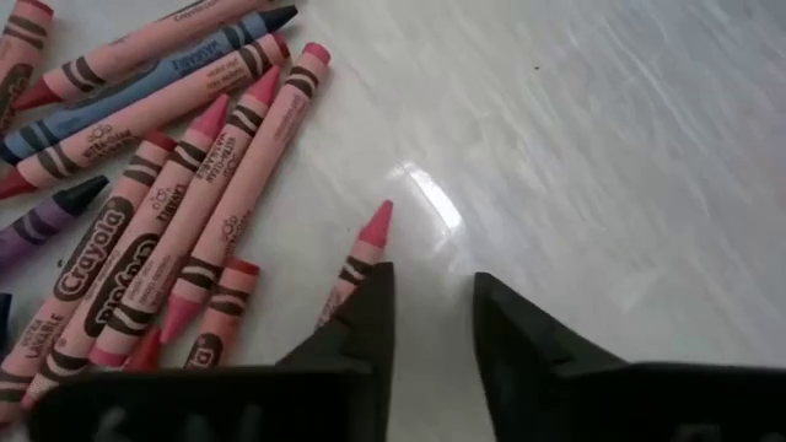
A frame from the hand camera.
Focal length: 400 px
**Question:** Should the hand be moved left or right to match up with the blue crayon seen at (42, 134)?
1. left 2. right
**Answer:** 1

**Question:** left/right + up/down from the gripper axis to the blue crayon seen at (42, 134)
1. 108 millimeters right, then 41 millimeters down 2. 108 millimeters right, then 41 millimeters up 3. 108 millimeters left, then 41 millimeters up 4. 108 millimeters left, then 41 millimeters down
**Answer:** 3

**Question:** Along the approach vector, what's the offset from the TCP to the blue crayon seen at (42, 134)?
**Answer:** 14 millimeters.

